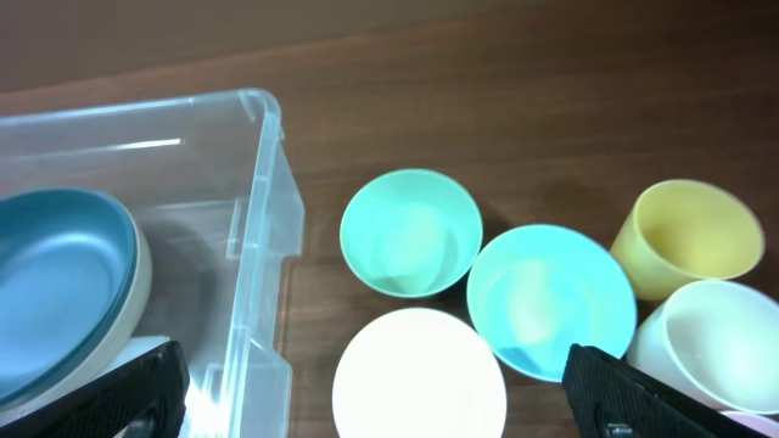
### Would rotating the camera to the left push the yellow cup located at [684, 237] further from the centre of view?
Yes

### If a plan requires the yellow cup located at [684, 237] to be left of the gripper in the camera view, is that requirement met?
No

